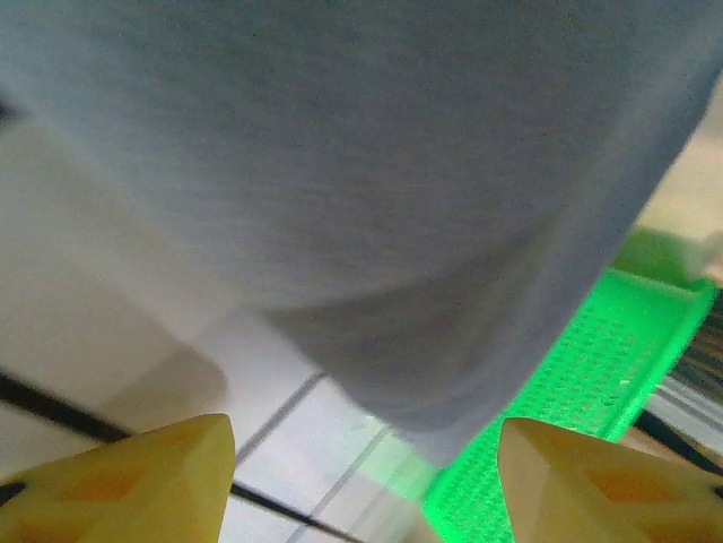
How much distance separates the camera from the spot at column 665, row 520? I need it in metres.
The spot at column 665, row 520 sits about 0.058 m away.
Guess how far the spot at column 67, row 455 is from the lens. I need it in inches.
Maybe 2.9 in.
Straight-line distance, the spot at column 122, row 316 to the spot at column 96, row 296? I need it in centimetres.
Estimated: 0.6 cm.
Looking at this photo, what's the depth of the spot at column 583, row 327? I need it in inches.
It's roughly 14.9 in from the lens.
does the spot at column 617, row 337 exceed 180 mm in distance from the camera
yes
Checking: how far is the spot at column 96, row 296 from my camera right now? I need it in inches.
2.4 in or so.
